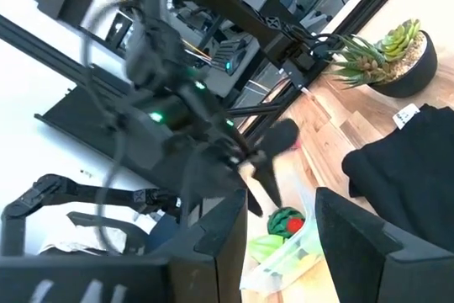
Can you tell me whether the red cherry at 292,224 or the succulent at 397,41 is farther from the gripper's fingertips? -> The succulent.
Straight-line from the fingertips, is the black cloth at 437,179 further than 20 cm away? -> Yes.
